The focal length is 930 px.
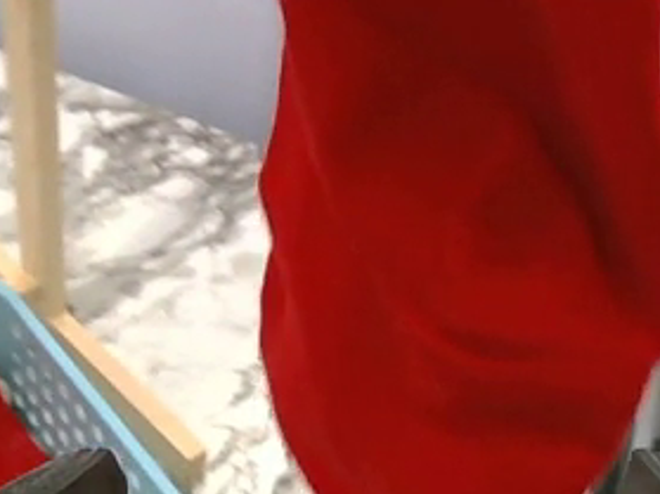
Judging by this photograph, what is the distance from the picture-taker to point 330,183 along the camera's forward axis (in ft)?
0.315

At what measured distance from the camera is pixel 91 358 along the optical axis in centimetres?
50.7

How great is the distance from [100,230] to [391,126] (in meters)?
0.556

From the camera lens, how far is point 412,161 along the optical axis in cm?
9.2

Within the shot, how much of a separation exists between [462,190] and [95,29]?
749 millimetres

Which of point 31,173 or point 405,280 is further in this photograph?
point 31,173

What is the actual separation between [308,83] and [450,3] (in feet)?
0.056

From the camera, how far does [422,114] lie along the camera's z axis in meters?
0.090

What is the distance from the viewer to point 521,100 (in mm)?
85

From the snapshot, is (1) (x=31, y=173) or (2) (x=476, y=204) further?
(1) (x=31, y=173)

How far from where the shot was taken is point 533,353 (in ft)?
0.304

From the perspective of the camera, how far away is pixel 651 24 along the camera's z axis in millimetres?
71

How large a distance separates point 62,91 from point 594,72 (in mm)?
720

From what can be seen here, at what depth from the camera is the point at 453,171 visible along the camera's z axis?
9.1cm

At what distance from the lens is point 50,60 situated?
17.37 inches

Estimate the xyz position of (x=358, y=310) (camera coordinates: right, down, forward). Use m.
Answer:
(0.003, 0.007, 0.103)

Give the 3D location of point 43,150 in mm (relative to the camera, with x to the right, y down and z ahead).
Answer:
(-135, -45, 462)

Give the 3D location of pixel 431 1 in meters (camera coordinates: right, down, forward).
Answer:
(0.009, -0.022, 0.085)

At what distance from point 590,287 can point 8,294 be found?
1.300 ft

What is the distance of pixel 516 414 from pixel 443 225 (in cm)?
2.2
